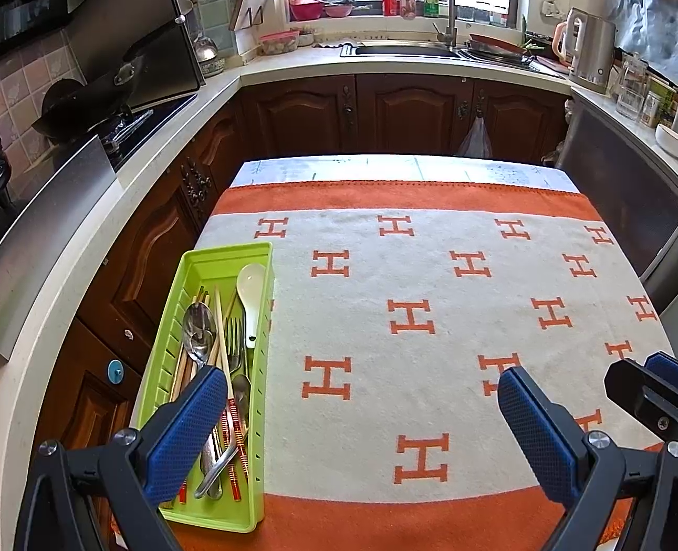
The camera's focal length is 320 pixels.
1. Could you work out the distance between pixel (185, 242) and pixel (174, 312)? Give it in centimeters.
roughly 35.8 centimeters
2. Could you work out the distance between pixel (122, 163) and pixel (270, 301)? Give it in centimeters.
roughly 42.0 centimeters
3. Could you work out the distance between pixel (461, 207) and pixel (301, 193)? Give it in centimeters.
roughly 25.4 centimeters
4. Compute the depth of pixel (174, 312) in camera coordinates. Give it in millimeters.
roughly 328 millimeters
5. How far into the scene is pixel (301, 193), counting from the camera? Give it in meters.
roughly 0.508 meters
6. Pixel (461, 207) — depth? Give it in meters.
roughly 0.458 meters
